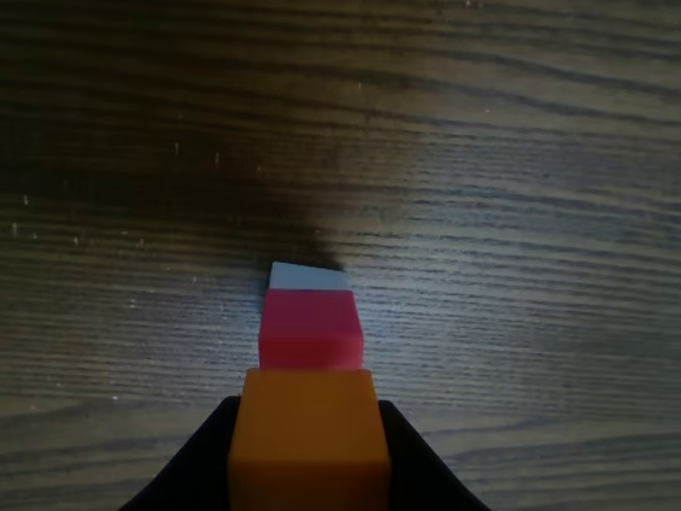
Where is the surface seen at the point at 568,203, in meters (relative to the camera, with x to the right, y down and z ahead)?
(0.077, -0.018, 0.162)

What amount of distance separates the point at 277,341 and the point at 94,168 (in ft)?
0.281

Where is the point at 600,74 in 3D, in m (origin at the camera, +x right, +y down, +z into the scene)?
(0.080, -0.056, 0.148)

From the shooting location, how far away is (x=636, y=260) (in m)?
0.172

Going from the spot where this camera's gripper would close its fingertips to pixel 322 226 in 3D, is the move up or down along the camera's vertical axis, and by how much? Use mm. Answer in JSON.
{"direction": "up", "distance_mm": 46}

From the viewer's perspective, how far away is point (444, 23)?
13.8 centimetres

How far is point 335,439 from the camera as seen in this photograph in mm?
78

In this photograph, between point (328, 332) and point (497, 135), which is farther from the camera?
point (497, 135)

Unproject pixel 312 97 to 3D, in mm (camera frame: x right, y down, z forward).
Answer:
(-9, -49, 141)

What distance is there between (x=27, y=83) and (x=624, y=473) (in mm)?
273

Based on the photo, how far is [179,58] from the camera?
13.4cm

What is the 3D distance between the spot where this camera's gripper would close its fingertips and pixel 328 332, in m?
0.026

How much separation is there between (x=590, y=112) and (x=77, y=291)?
7.16 inches

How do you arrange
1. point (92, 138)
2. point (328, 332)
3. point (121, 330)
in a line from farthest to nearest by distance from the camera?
1. point (121, 330)
2. point (92, 138)
3. point (328, 332)

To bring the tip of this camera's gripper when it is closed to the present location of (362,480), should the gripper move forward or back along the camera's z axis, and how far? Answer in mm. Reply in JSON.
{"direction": "back", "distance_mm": 22}

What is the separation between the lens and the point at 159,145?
14.1 centimetres

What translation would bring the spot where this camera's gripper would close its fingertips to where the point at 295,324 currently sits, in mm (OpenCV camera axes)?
(-4, -18, 22)

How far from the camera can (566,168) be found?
0.157m

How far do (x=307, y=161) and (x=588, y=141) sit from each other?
9.1cm

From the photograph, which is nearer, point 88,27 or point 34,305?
point 88,27

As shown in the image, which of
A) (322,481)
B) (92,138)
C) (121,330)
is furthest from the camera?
(121,330)

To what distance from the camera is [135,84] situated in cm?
13.5

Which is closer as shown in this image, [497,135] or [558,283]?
[497,135]

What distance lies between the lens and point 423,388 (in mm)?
182

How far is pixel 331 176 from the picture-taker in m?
0.150

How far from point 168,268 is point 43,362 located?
0.063 metres

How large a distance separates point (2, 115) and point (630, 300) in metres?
0.224
